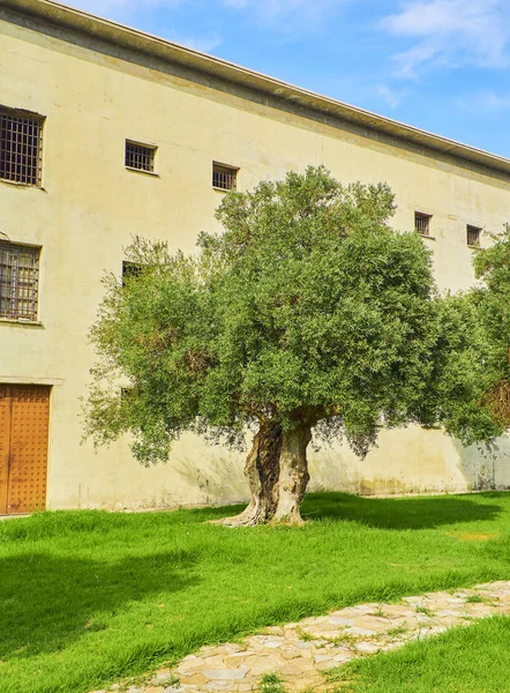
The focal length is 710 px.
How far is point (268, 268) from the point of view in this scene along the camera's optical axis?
1327 centimetres

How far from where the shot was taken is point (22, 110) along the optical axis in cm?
1720

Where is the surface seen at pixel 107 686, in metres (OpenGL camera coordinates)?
(-1.17, -2.71, -5.69)

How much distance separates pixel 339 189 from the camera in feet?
48.9

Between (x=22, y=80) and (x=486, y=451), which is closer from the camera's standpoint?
(x=22, y=80)

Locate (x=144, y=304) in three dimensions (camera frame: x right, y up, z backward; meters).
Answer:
(-2.13, 0.82, -13.80)

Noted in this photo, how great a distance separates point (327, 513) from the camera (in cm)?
1608

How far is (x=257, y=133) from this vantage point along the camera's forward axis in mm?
21234

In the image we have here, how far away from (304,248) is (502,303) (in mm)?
9554

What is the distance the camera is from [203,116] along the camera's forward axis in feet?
66.3

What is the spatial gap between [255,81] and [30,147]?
7.10 m

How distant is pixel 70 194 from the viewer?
1780cm

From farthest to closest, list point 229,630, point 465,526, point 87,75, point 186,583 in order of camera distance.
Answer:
point 87,75 > point 465,526 > point 186,583 > point 229,630

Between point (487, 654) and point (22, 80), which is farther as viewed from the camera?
point (22, 80)

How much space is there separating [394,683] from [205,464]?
13806 mm

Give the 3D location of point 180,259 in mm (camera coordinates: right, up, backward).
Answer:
(-1662, 1945, -15914)

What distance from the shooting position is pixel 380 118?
23.5 meters

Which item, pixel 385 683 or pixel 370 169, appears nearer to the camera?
pixel 385 683

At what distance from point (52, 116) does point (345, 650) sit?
15.1 metres

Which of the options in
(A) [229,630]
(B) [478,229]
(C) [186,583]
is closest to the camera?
(A) [229,630]

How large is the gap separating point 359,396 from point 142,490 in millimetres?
7707

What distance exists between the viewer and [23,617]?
7.68m

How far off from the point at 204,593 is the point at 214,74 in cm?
1593
